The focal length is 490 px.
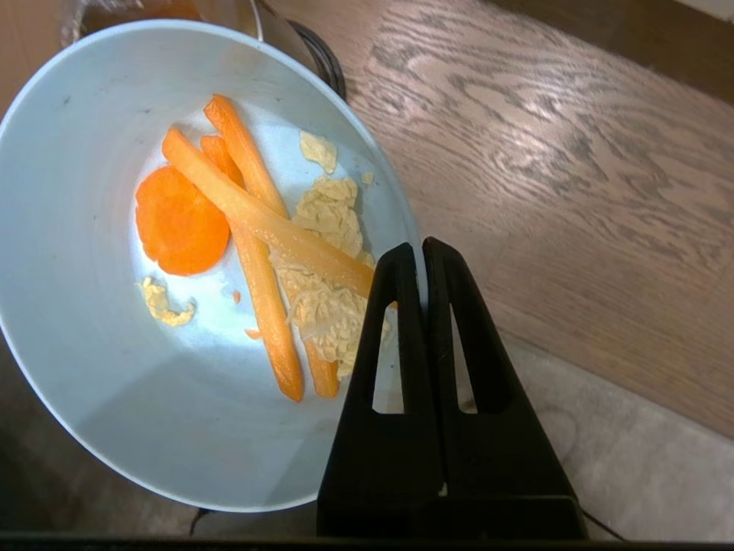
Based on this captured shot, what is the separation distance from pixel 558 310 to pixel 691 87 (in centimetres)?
36.3

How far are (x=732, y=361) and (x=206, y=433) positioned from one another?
867mm

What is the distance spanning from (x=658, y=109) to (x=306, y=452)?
752mm

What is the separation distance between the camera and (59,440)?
94.2 cm

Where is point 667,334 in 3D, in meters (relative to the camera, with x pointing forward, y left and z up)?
(0.763, -0.467, -0.093)

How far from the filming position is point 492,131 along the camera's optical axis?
2.389ft

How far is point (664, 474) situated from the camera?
801mm

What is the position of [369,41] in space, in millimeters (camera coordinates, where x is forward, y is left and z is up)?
(738, -3, 345)

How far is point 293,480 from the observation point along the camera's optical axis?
137 millimetres

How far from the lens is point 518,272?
2.538ft

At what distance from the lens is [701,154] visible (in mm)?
698

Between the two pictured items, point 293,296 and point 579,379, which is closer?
point 293,296

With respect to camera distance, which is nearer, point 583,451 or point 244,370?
point 244,370

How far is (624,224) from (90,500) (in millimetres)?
1059

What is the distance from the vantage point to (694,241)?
72.6 centimetres

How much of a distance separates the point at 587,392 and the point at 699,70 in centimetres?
49.6

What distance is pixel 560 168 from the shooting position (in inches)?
28.61

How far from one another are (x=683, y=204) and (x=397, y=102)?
0.446m

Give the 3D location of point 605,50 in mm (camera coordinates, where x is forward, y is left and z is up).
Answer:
(685, -331, 313)

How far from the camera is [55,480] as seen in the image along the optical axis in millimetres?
960
